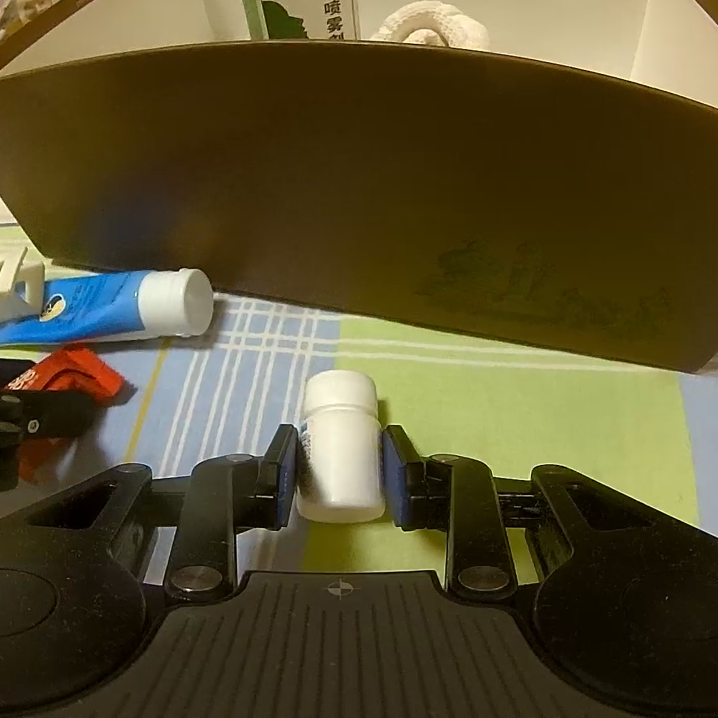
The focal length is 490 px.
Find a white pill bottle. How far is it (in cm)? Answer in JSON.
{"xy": [339, 462], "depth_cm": 12.8}
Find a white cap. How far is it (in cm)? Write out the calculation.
Position in the image: (175, 303)
Edge pixels: (175, 271), (175, 335)
Size in the image = 335 − 271 = 64 px
True size ≈ 2.6 cm
Depth = focal length × true size ÷ size in the image = 490 × 2.6 ÷ 64 = 19.9 cm
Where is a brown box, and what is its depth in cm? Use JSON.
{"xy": [553, 199], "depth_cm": 12.5}
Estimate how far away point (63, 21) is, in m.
0.203
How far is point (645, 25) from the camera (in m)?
0.241
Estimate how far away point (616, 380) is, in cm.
17.4
